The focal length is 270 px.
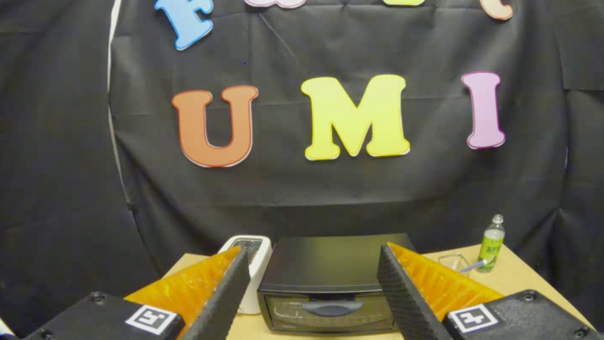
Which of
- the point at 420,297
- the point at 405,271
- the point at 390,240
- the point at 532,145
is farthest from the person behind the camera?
the point at 532,145

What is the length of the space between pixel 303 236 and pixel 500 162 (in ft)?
2.58

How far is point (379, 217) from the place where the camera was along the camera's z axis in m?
0.91

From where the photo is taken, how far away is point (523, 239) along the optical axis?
83.0cm

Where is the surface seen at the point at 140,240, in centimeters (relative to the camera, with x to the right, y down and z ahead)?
(-69.0, 36.1, 97.8)

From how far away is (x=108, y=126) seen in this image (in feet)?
2.90

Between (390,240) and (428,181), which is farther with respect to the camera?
(428,181)

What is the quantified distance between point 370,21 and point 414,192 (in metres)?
0.70

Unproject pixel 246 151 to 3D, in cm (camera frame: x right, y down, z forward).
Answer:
(-18.7, -7.0, 91.3)

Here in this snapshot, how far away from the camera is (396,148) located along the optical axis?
2.869ft

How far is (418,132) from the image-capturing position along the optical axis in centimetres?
85.5

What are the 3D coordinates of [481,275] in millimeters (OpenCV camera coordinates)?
(501, 367, 596)

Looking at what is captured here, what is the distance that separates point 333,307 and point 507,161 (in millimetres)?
865

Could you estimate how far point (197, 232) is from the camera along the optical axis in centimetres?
96.5

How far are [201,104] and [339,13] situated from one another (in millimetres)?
610

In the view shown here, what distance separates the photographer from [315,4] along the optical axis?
790 millimetres

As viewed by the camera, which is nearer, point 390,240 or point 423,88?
point 390,240

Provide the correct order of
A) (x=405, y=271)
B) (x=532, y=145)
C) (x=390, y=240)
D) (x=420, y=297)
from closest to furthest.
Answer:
(x=420, y=297)
(x=405, y=271)
(x=390, y=240)
(x=532, y=145)

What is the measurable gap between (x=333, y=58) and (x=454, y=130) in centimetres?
50.6

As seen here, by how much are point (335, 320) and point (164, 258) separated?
2.813ft

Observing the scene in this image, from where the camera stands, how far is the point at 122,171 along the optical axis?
3.049 ft

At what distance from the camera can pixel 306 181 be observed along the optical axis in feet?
3.01
